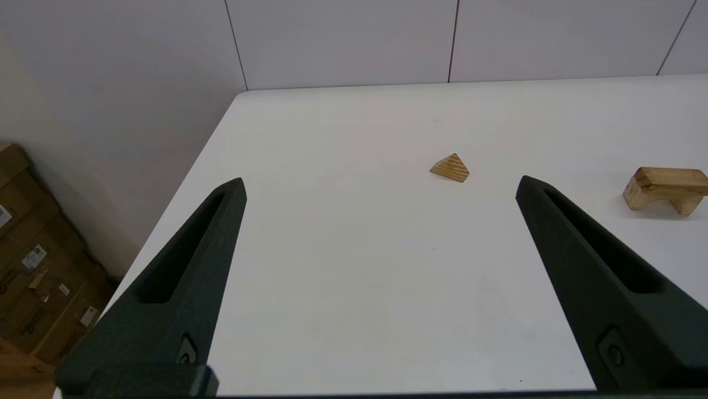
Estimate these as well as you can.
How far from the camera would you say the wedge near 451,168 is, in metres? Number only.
0.478
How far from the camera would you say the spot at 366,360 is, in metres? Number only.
0.294
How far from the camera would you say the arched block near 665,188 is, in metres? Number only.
0.380
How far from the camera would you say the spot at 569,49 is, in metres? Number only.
0.668
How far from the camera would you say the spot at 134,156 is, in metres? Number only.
0.856
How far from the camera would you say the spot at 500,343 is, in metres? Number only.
0.298
